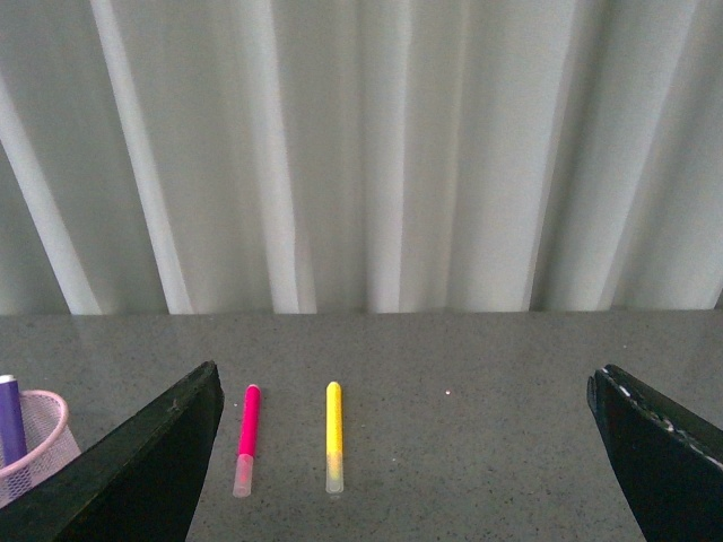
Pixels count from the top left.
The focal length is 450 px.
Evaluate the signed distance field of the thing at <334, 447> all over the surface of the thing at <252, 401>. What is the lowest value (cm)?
6.8 cm.

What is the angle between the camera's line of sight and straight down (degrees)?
63°.

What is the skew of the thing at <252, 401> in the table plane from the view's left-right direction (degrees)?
84°.

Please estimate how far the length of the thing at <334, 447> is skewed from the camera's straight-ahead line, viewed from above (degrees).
3°.

